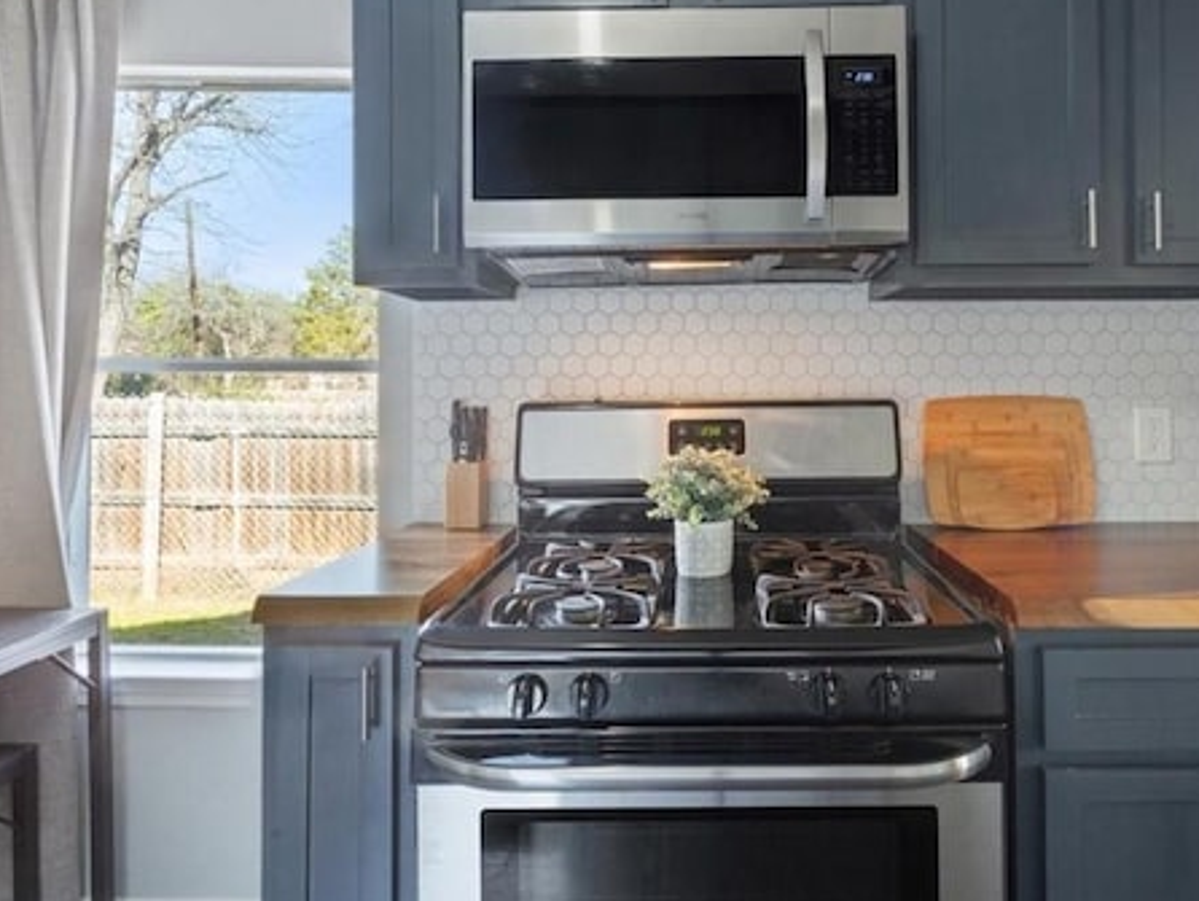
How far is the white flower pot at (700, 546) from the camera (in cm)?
166.2
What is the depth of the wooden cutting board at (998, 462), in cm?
199.4
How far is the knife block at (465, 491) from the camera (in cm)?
195.0
